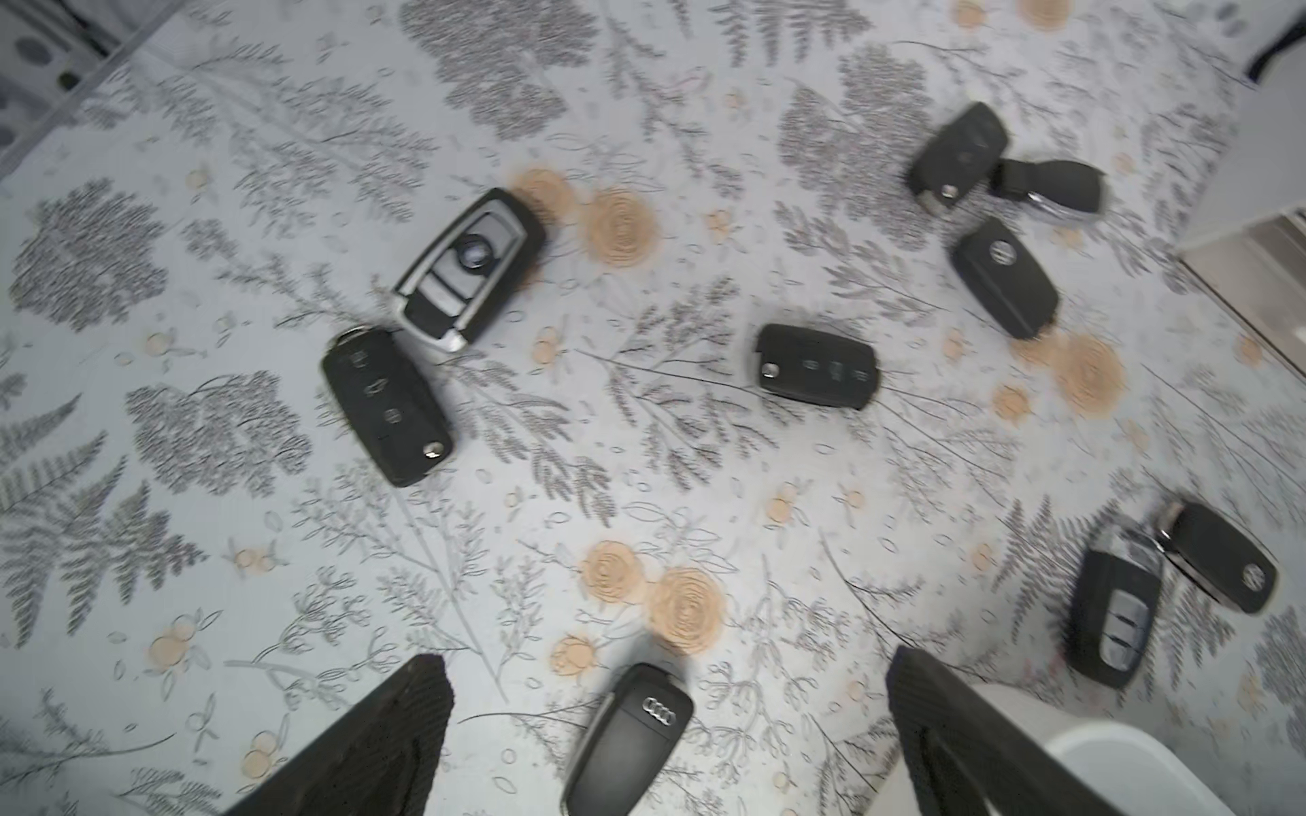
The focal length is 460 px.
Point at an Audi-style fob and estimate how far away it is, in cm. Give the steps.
Pixel: (646, 712)
Endpoints: (589, 729), (660, 769)
Span in the image = sqrt((660 - 589)**2 + (769 - 729)**2) = 81 px
Physical span ~ 3.4 cm
Depth = focal length * physical span / span in the image = 460 * 3.4 / 81 = 19.3 cm
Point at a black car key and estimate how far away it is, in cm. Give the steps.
Pixel: (813, 366)
Endpoints: (758, 354), (879, 381)
Span in the image = sqrt((879 - 758)**2 + (381 - 354)**2) = 124 px
Physical span ~ 6.4 cm
Depth = focal length * physical span / span in the image = 460 * 6.4 / 124 = 23.7 cm
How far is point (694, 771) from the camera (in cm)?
21.7
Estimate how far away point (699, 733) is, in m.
0.22
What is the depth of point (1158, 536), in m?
0.26
